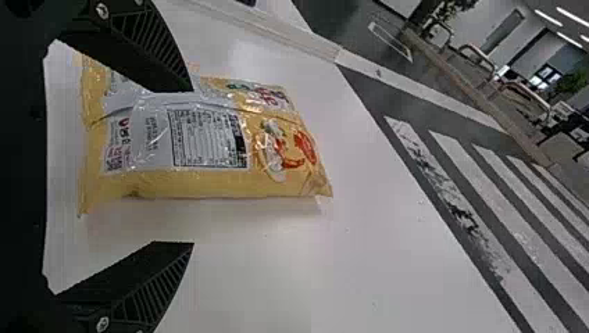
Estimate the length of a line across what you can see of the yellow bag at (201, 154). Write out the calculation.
True size ≈ 9.9 cm
Opposite edges: (197, 93), (205, 196)
Apparent size = sqrt((205 - 197)^2 + (196 - 93)^2) = 103 px
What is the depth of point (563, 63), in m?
11.214
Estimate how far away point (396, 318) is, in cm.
30.0
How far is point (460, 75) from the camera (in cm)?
677.3
